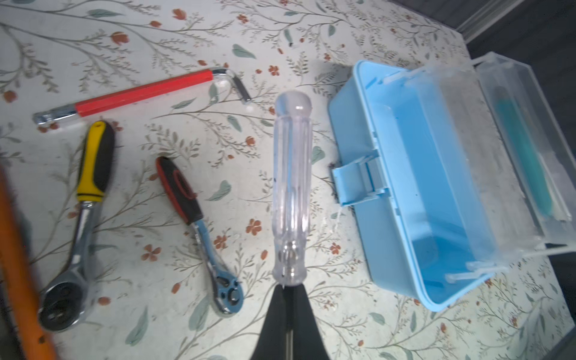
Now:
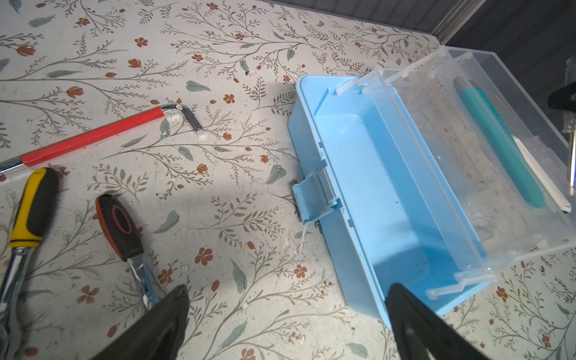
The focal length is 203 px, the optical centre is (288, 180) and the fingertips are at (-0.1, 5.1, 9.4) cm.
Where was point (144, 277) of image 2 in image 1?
[206, 242]
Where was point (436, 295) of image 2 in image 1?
[454, 280]
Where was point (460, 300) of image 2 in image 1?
[474, 285]
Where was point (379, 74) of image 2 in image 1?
[429, 71]
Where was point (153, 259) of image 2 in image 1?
[209, 225]
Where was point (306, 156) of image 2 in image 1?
[349, 142]
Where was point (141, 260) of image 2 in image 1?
[202, 226]
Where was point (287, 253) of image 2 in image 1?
[324, 231]
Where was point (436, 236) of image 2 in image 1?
[449, 229]
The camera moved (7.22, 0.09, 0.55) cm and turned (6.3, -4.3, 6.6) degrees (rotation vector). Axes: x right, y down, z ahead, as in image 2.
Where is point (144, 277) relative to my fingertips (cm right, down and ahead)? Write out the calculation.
Same point in image 1: (206, 242)
Lens distortion: small
Corrected for the turn = (206, 242) rotated by (-6.3, 4.3, -6.6) degrees = (229, 274)
Shift in x = 229 − 144 = 85 px
Pixels from centre = 229 − 288 = -59 px
Depth = (focal length × move right − pixels from centre × move ahead) / shift = (203 × 7.22 − (-59) × 0.55) / 85 = (1465.66 − (-32.45)) / 85 = 1498.11 / 85 = 17.6 cm
Right of the camera ≈ -12.6 cm
Down from the camera ≈ 8.0 cm
From the fingertips = (right, down, depth) − fingertips = (-12.6, 8.0, 17.6) − (-0.1, 5.1, 9.4) = (-12.5, 2.9, 8.2) cm
Would closing now pinch that exact spot? no
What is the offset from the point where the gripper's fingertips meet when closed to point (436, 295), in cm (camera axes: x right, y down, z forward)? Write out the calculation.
Same point in image 1: (454, 280)
Lens distortion: small
Corrected for the turn = (454, 280) rotated by (-6.3, 4.3, -6.6) degrees = (506, 294)
Shift in x = 506 − 436 = 70 px
Pixels from centre = 506 − 288 = 218 px
Depth = (focal length × move right − pixels from centre × move ahead) / shift = (203 × 7.22 − 218 × 0.55) / 70 = (1465.66 − 119.9) / 70 = 1345.76 / 70 = 19.2 cm
Right of the camera ≈ 14.1 cm
Down from the camera ≈ 10.2 cm
From the fingertips = (right, down, depth) − fingertips = (14.1, 10.2, 19.2) − (-0.1, 5.1, 9.4) = (14.2, 5.1, 9.8) cm
Would closing now pinch that exact spot? no
